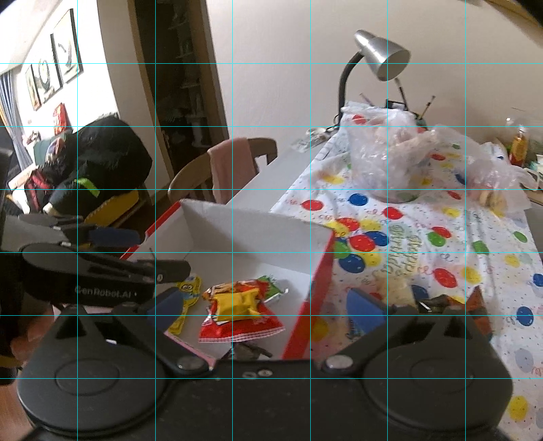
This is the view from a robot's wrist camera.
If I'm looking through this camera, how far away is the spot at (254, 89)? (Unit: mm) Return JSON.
{"value_mm": 1035}
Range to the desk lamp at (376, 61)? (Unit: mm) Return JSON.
{"value_mm": 528}
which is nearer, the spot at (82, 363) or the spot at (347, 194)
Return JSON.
{"value": "spot at (82, 363)"}
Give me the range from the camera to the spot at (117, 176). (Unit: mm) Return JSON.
{"value_mm": 1506}
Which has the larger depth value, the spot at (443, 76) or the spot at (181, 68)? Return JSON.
{"value": "spot at (181, 68)"}
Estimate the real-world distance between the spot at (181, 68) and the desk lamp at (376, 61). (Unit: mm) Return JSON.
{"value_mm": 2890}
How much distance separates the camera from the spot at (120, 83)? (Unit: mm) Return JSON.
{"value_mm": 1438}
